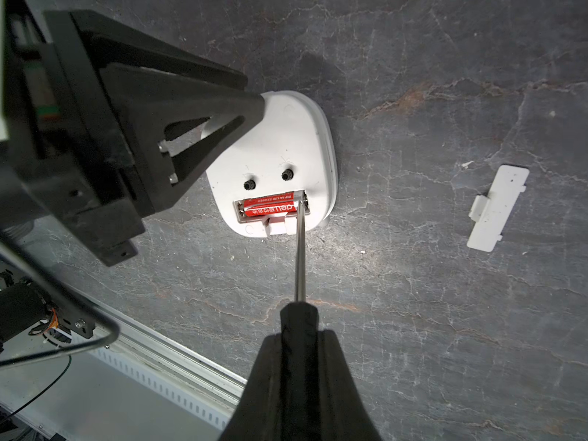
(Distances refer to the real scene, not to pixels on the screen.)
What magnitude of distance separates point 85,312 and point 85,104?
16.07 inches

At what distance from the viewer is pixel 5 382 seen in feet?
2.01

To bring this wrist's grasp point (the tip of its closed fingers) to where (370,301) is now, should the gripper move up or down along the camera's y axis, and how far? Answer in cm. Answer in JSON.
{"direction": "down", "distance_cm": 2.0}

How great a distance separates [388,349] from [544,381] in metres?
0.12

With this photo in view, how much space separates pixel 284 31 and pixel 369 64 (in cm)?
6.3

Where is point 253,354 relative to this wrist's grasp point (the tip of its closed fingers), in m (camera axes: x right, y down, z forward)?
(-0.050, 0.100, 0.202)

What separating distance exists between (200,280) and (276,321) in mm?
96

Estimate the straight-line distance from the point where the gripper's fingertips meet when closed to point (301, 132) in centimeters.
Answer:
11.6

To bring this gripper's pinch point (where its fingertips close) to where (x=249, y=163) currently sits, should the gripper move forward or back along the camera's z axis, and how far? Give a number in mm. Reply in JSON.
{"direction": "forward", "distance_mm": 74}

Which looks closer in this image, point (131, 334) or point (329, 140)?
point (329, 140)

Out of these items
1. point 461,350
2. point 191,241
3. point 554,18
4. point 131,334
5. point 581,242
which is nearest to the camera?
point 554,18

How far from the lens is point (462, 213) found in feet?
0.57

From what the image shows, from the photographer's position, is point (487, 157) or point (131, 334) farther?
point (131, 334)

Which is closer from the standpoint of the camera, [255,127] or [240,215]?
[255,127]

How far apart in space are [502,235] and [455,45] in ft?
0.40

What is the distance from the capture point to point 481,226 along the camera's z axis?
172mm

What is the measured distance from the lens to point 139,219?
10.7 cm

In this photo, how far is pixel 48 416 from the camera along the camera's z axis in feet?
1.97

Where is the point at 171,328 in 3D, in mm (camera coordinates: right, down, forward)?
(-161, 131, 330)

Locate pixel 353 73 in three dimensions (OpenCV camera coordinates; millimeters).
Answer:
(41, -93, 165)

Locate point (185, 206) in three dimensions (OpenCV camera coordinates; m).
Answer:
(-0.109, -0.014, 0.250)

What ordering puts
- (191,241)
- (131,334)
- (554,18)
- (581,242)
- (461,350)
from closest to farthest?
(554,18), (581,242), (461,350), (191,241), (131,334)

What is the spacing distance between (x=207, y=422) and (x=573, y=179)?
0.49 m

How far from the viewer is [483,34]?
138 millimetres

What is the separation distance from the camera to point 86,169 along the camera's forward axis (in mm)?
91

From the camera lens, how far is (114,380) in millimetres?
431

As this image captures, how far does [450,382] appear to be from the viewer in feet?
0.75
